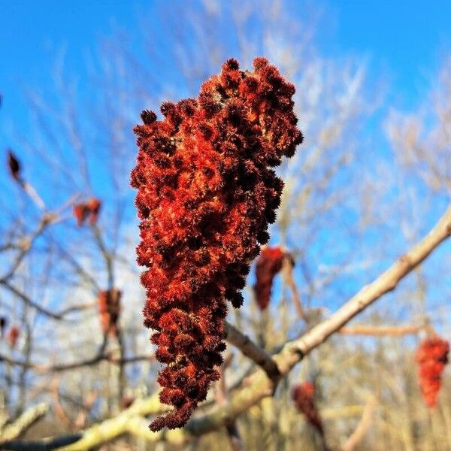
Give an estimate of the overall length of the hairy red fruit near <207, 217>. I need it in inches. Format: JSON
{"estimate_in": 6.5}
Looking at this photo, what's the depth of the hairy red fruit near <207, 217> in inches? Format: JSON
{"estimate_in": 14.6}
